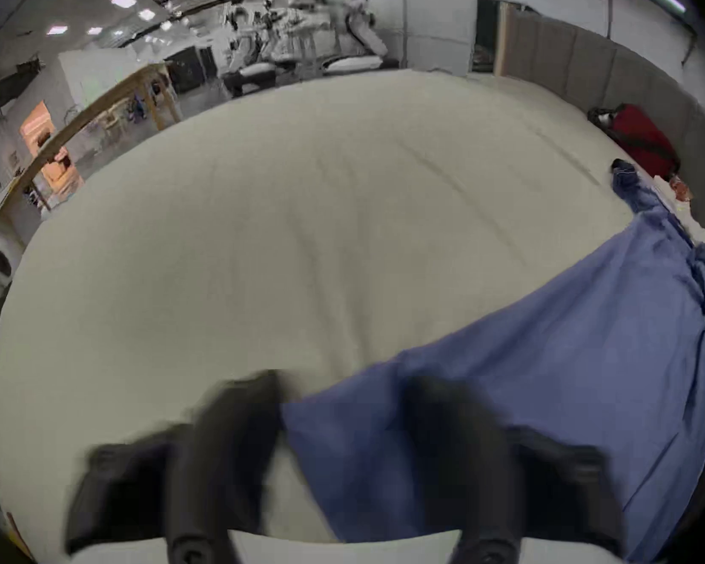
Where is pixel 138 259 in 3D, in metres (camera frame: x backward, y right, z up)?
(-0.165, -0.197, 0.017)

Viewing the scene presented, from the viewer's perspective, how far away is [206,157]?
0.267 meters

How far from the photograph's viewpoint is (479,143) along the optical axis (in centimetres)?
23.6

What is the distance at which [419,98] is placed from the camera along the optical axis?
0.346 m

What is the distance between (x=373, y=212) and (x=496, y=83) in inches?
32.43

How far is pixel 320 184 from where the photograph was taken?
0.195m

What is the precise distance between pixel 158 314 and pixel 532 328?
0.786 ft

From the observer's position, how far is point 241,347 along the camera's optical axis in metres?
0.120

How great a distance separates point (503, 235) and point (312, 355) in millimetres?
152

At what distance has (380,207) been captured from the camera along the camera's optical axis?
173mm

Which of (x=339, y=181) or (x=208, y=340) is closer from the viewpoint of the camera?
(x=208, y=340)

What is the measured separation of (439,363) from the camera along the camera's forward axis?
105 millimetres

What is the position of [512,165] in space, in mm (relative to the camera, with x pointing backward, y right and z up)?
(-208, 177, 124)

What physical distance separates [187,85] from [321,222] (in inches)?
324.18

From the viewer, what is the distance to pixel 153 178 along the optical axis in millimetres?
263

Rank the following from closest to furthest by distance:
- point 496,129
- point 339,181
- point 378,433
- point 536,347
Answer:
point 378,433, point 536,347, point 339,181, point 496,129

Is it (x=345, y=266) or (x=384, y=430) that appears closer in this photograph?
(x=384, y=430)

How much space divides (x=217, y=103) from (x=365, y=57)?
231.5 centimetres

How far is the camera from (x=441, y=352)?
109mm

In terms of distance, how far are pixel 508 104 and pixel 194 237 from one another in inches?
24.49

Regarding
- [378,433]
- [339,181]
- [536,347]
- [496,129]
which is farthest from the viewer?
[496,129]

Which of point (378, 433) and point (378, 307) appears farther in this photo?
point (378, 307)

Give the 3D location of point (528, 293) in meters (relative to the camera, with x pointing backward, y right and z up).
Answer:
(-0.126, 0.110, -0.009)
